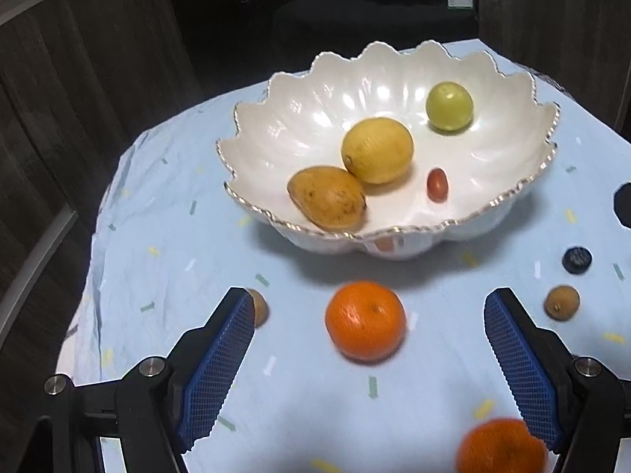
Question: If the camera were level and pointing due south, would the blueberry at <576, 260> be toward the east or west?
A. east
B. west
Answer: B. west

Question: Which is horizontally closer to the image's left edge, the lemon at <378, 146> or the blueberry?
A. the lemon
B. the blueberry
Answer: A. the lemon

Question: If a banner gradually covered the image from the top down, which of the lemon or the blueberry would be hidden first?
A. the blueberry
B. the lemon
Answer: B. the lemon

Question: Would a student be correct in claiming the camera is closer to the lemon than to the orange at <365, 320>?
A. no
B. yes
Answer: A. no

